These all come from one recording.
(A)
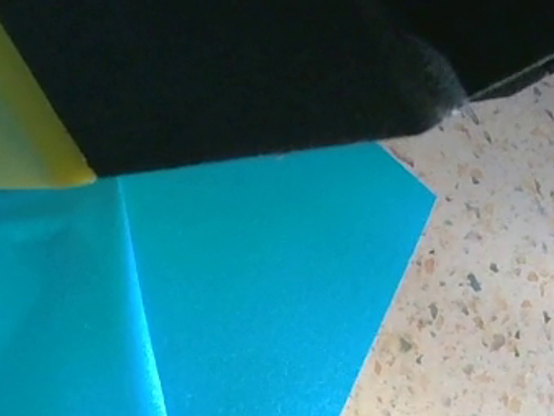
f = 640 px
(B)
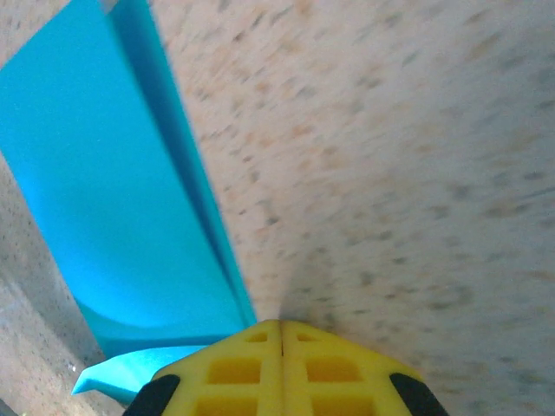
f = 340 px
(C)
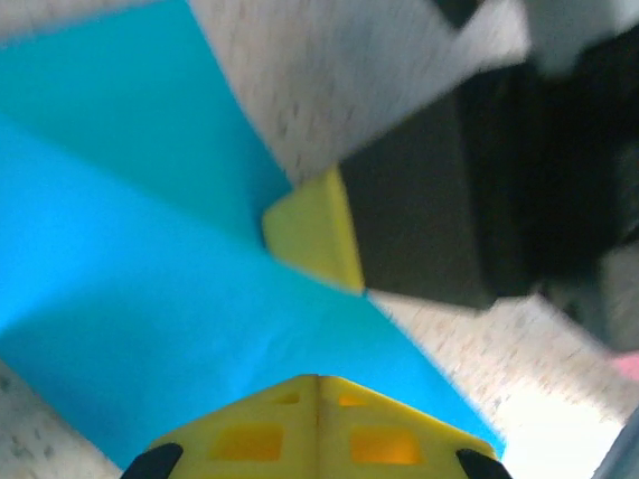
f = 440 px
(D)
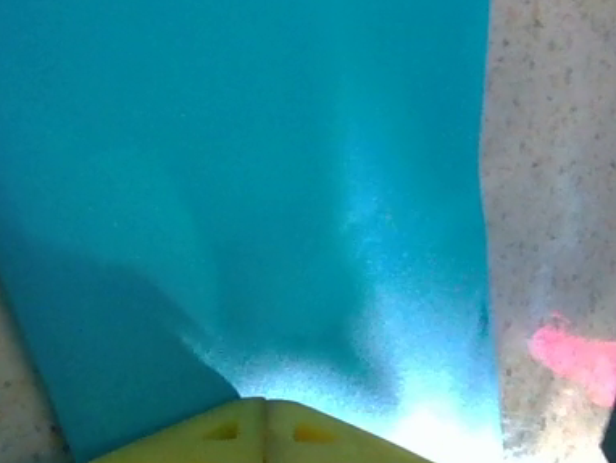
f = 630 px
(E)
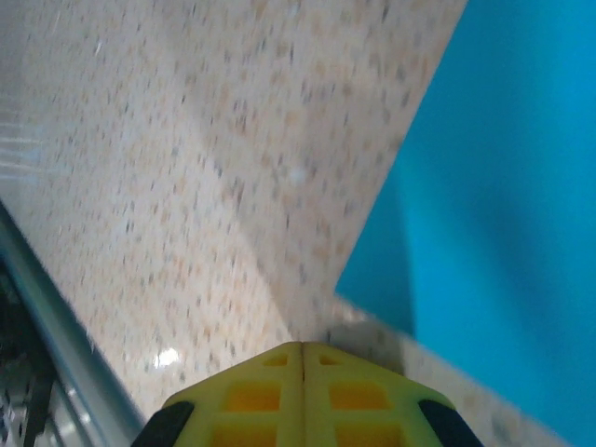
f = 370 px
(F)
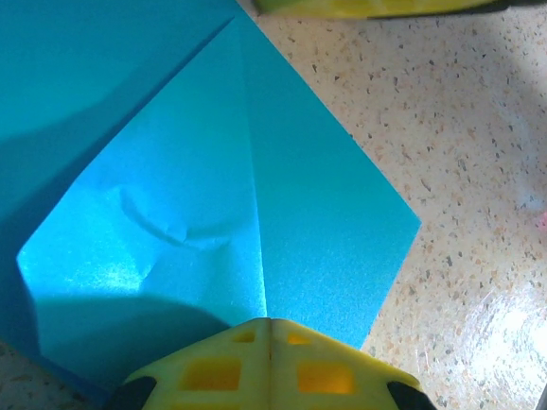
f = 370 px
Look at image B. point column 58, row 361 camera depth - 21.4 cm
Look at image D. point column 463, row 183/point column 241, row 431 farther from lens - point column 463, row 183
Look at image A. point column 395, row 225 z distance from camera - 12.7 cm
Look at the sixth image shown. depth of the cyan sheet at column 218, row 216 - 9.4 cm
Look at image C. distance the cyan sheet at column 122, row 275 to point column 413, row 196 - 8.3 cm
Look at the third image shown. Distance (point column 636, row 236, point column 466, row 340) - 11.7 cm
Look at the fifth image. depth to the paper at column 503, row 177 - 6.6 cm
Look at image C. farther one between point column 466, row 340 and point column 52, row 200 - point column 466, row 340
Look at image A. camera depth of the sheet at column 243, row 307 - 10.4 cm
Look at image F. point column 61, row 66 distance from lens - 7.9 cm
